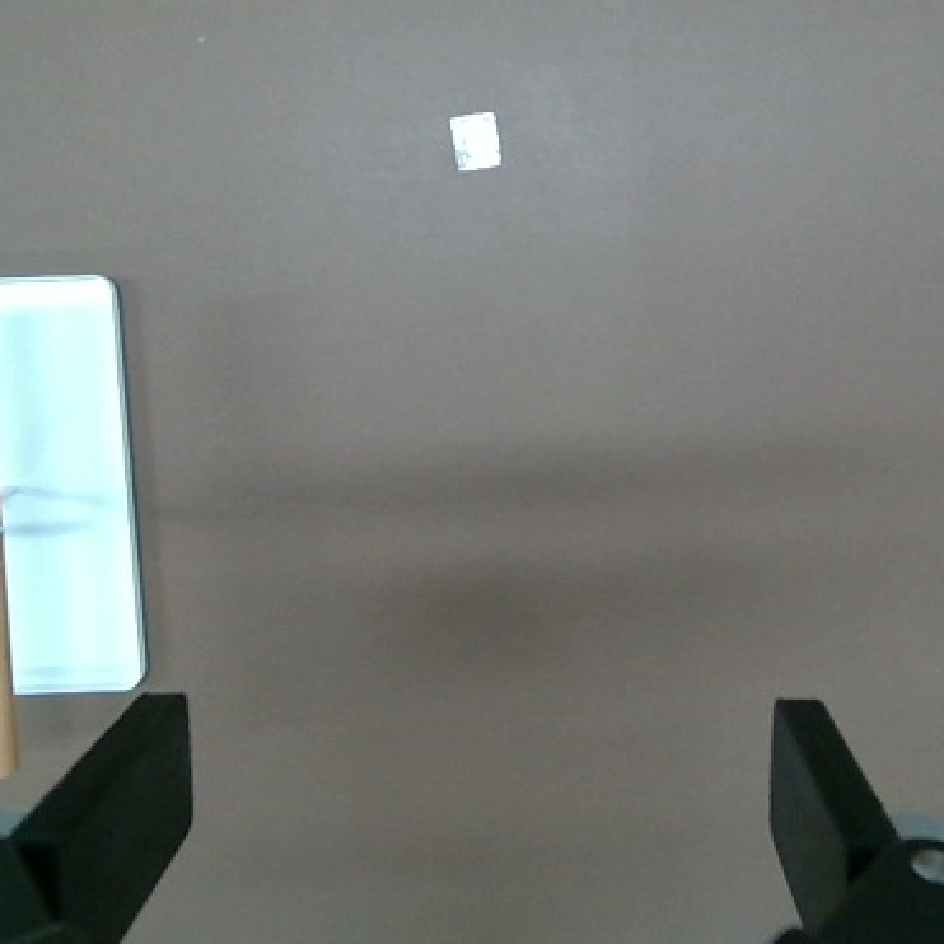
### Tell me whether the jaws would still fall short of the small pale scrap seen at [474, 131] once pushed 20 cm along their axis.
yes

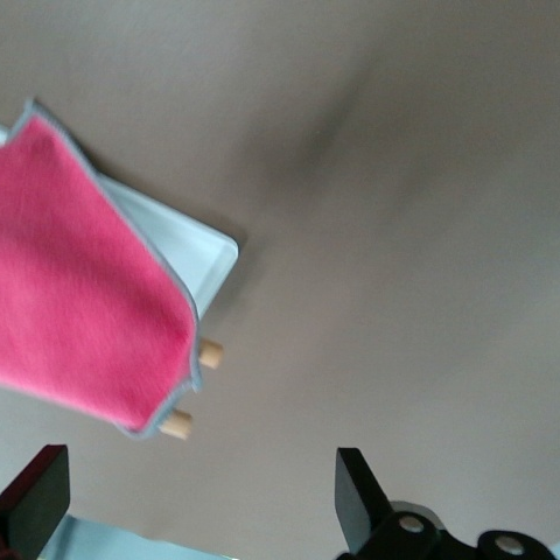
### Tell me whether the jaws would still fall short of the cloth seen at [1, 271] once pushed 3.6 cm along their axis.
yes

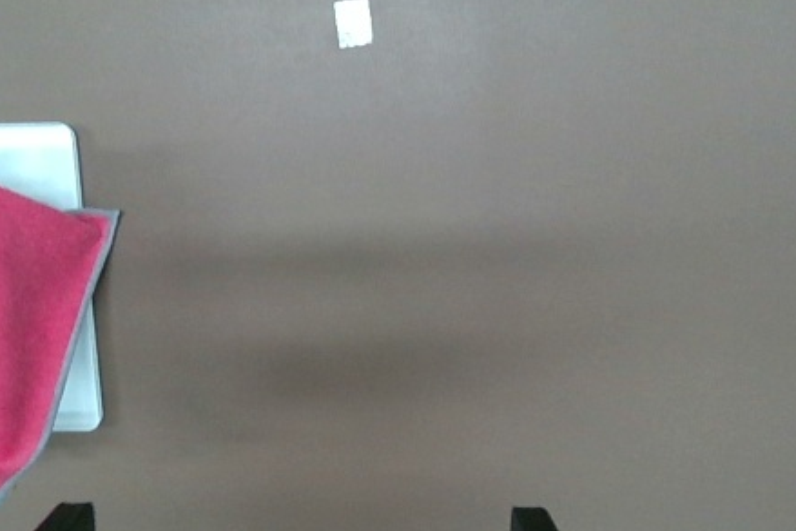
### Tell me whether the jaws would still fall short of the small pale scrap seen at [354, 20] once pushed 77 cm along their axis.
no

